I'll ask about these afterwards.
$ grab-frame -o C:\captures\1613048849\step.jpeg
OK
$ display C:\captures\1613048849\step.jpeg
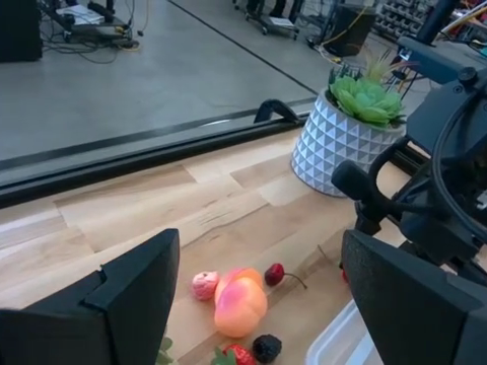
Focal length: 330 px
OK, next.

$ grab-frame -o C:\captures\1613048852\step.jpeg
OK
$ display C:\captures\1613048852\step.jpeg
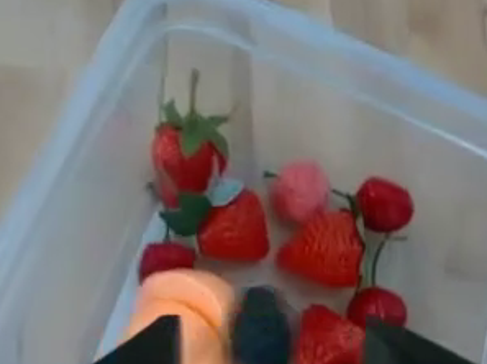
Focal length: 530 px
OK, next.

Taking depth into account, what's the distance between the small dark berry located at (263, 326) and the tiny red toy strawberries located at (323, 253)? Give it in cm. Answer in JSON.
{"result_cm": 5.9}
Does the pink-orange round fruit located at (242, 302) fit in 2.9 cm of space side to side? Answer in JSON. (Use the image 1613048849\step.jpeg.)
{"result": false}
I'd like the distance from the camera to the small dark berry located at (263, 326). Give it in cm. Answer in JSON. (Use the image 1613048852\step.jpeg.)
{"result_cm": 17.4}
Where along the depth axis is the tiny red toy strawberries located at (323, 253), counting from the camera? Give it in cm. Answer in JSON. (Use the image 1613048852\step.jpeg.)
{"result_cm": 22.1}
